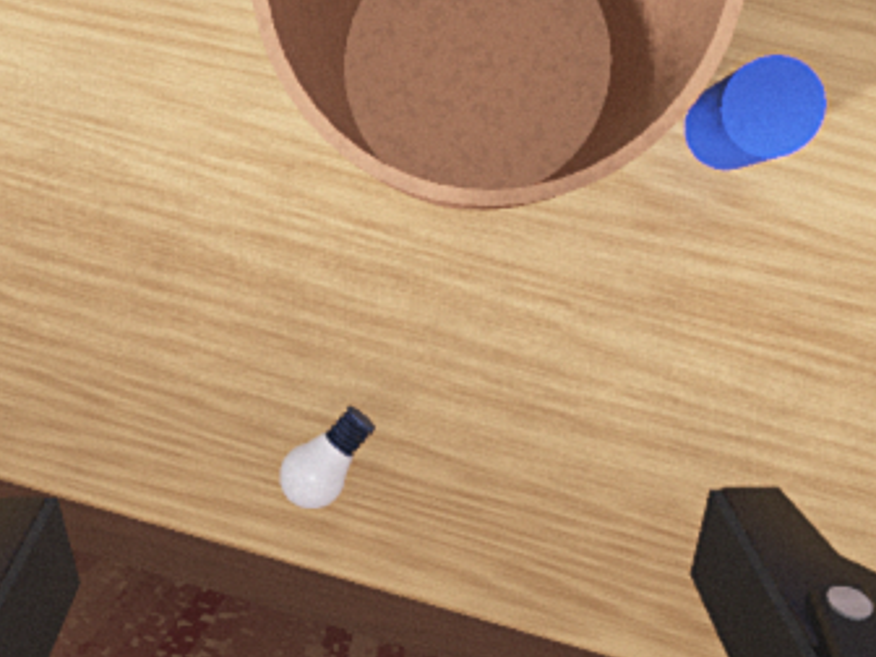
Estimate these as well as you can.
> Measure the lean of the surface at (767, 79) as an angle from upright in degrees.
Around 90°
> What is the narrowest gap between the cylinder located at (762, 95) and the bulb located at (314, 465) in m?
Around 0.131 meters
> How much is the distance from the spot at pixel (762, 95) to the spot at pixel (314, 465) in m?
Around 0.166 meters
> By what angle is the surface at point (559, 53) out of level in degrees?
Around 0°
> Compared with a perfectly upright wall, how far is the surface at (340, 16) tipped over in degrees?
Around 4°
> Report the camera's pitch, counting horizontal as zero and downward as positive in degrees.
Around 84°
